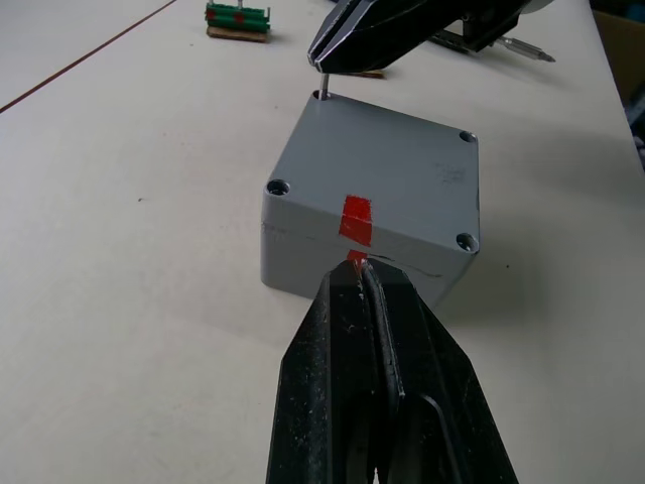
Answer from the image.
I want to know how far the surface at [115, 43] is from the camera.
(A) 0.282 meters
(B) 0.156 meters
=> (A)
Camera distance of the surface at [119, 197]?
(A) 0.314 meters
(B) 0.200 meters
(C) 0.128 meters
(D) 0.082 meters
=> (B)
Work out how far the surface at [225, 284] is from the camera's viewpoint.
(A) 0.098 meters
(B) 0.327 meters
(C) 0.179 meters
=> (C)
Find out if the surface at [218, 24] is farther than 0.56 meters from the camera
(A) Yes
(B) No
=> (B)
Depth-wise, the surface at [347, 307] or the surface at [281, 204]: which comes first?
(A) the surface at [281, 204]
(B) the surface at [347, 307]
=> (B)
What is the distance between the camera and the surface at [243, 332]?
(A) 0.078 meters
(B) 0.168 meters
(C) 0.358 meters
(D) 0.037 meters
=> (B)
Now find how far the surface at [119, 197] is from the surface at [218, 24].
(A) 0.109 meters
(B) 0.300 meters
(C) 0.065 meters
(D) 0.180 meters
=> (D)
